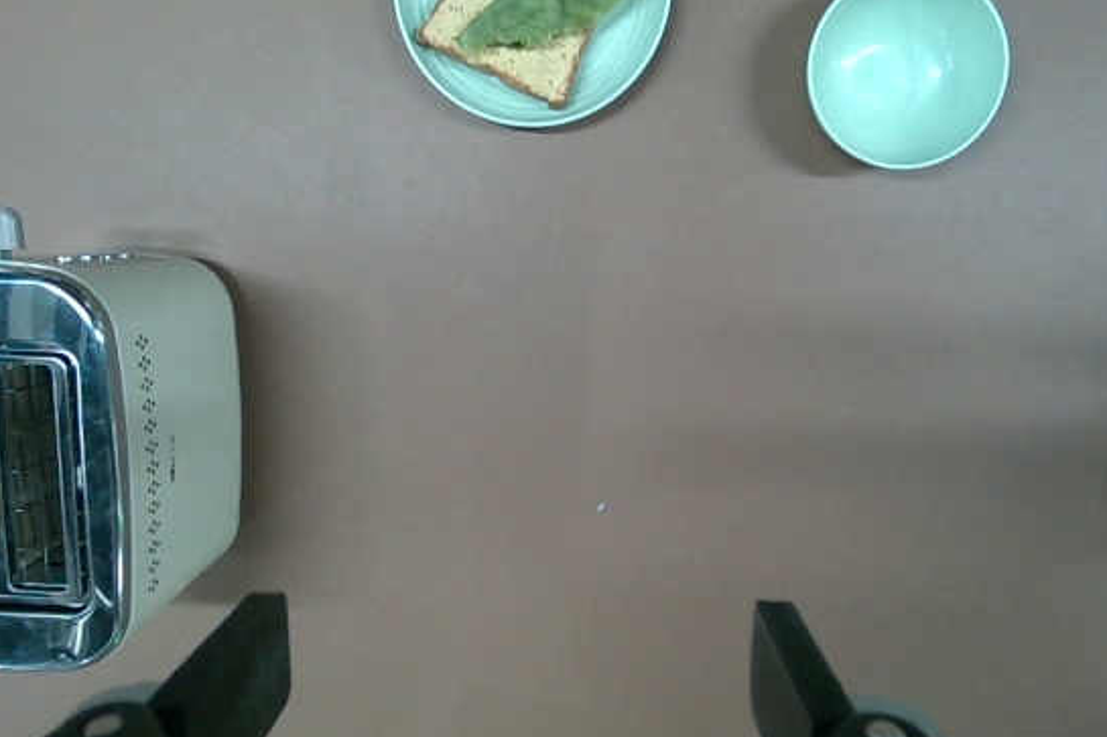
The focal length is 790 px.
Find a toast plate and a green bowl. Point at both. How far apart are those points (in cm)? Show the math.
Toast plate: at (447, 55), depth ≈ 56.6 cm
Green bowl: at (906, 63), depth ≈ 56.5 cm
Offset in the image plane ≈ 33.1 cm
Depth offset = 56.6 - 56.5 = 0.1 cm
Total distance = sqrt(offset in the image plane^2 + depth offset^2) = sqrt(33.1^2 + 0.1^2) = 33.1 cm
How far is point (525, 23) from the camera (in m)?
0.55
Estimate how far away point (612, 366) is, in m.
0.61
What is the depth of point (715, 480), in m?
0.62
